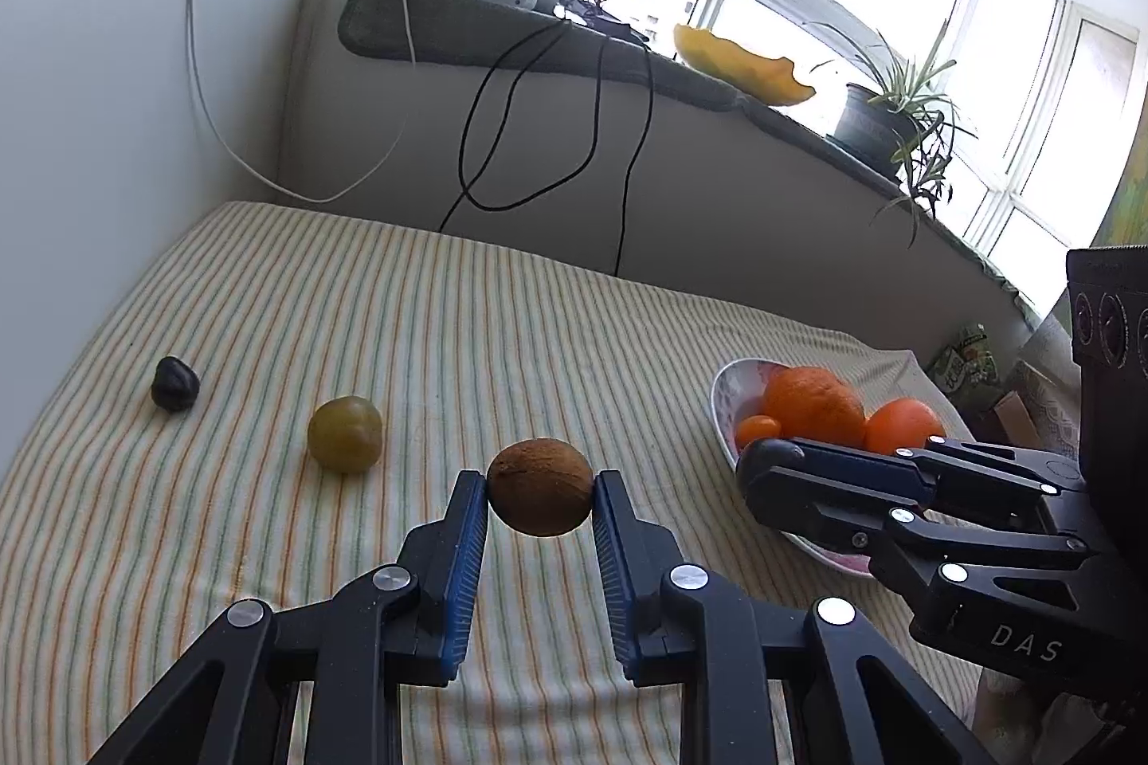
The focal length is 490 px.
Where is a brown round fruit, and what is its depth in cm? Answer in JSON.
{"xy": [539, 486], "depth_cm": 11.1}
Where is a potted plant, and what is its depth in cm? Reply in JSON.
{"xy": [880, 118], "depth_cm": 49.6}
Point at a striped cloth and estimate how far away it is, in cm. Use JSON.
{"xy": [469, 325], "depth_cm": 29.9}
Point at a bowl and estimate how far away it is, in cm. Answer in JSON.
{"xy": [726, 389], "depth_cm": 28.4}
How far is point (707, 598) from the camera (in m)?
0.071
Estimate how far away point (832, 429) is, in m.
0.245
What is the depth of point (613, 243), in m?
0.555
